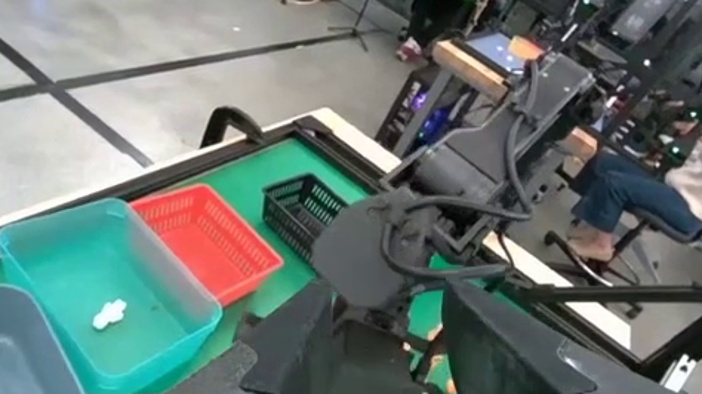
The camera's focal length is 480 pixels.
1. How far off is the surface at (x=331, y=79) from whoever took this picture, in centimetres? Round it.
362 cm
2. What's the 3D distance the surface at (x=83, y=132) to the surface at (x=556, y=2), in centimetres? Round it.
364 cm
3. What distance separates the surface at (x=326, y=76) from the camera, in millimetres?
3631 mm
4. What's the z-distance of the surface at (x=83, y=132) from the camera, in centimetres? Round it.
198 cm
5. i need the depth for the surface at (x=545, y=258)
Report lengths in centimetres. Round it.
280 cm
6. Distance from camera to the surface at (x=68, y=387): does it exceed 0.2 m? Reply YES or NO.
YES
